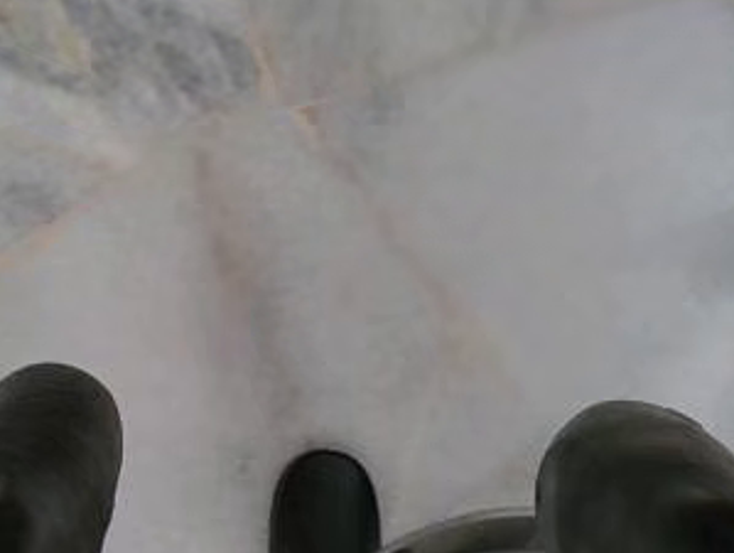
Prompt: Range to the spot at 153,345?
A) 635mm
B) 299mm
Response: A

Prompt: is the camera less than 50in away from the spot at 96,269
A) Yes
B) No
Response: A

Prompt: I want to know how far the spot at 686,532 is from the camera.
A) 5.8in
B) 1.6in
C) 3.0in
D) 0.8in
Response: C

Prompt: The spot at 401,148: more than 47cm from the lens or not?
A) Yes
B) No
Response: A

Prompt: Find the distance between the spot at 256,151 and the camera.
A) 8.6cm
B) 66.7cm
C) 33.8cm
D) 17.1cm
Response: B

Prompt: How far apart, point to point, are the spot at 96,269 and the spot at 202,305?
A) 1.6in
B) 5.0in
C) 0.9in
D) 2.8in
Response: D

